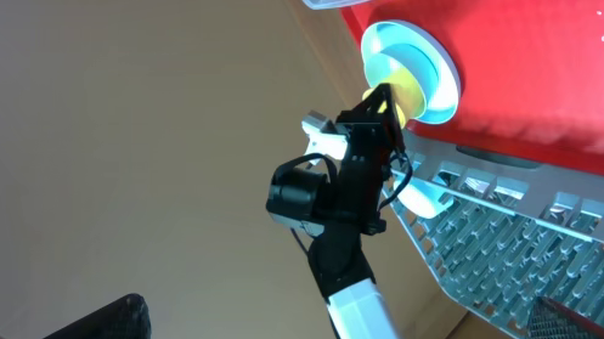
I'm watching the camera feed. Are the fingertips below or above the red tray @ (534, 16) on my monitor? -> below
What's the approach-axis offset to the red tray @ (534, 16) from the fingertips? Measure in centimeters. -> 36
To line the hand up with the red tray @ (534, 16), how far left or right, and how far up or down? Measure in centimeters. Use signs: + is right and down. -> [20, -5]
